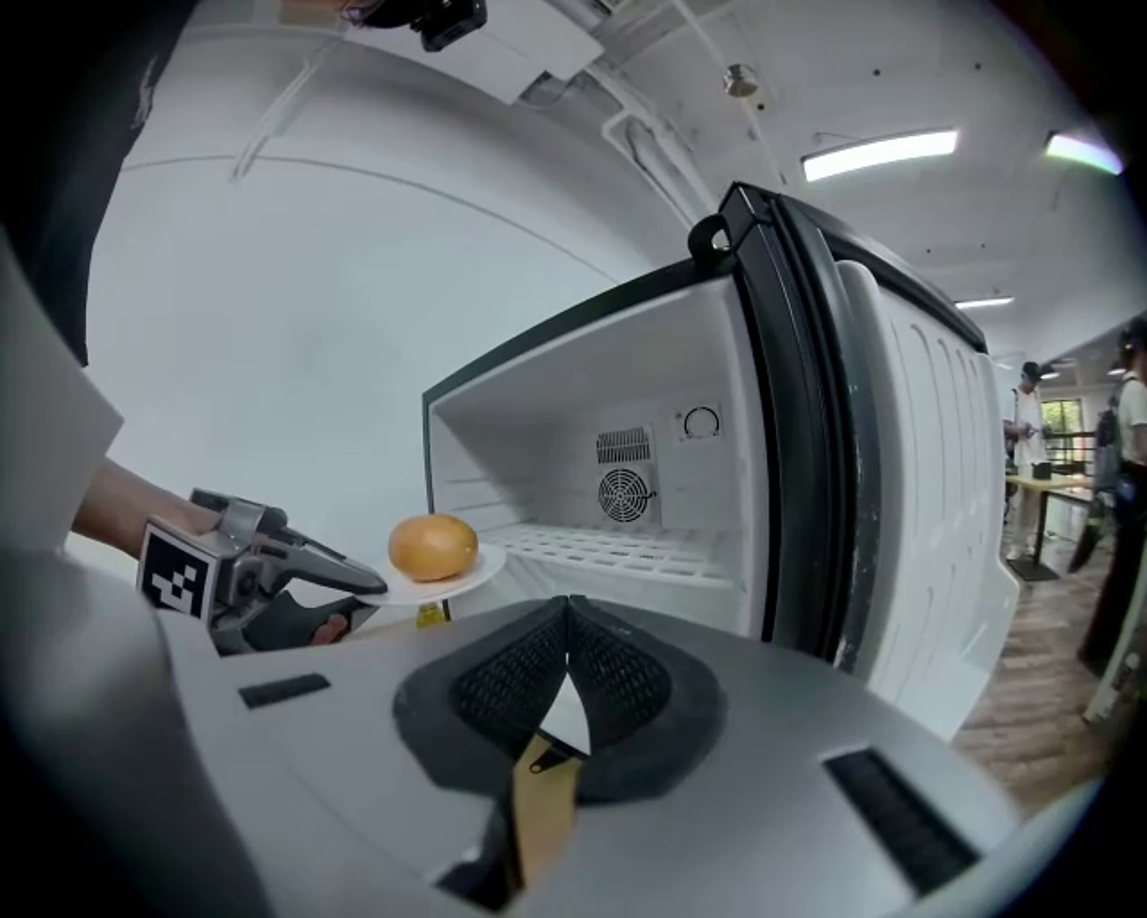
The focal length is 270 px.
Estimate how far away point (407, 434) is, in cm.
61.7
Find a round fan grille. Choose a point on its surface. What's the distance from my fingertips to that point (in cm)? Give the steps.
Where the fingertips would meet: at (556, 587), depth ~ 10.7 cm
Round fan grille: at (620, 476), depth ~ 39.5 cm
Ahead = object depth - fingertip depth = 39.5 - 10.7 = 28.8 cm
Right of the fingertips ~ 7.8 cm
Down from the fingertips ~ -3.0 cm
Straight-line distance = sqrt(ahead**2 + right**2 + down**2) = sqrt(28.8**2 + 7.8**2 + (-3.0)**2) = 30.0 cm
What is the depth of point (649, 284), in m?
0.153
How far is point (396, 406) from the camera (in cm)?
60.0
